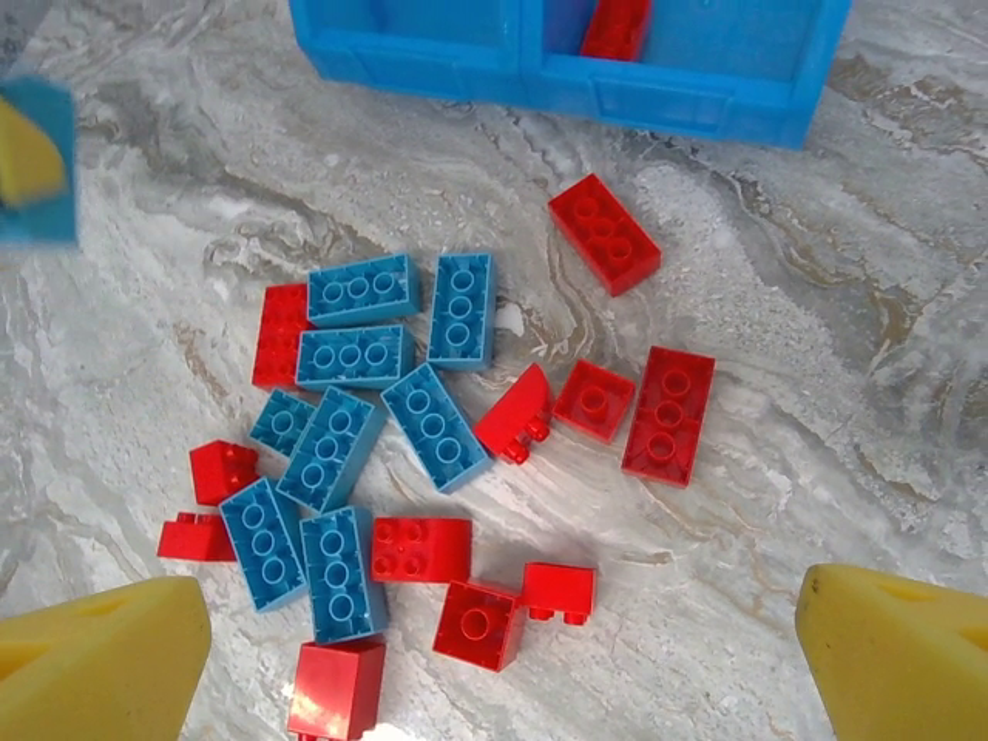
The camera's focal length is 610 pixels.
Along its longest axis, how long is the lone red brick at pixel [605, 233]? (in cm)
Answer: 6.6
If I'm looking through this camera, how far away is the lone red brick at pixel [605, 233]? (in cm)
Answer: 32.9
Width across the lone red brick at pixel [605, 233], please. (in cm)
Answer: 3.6
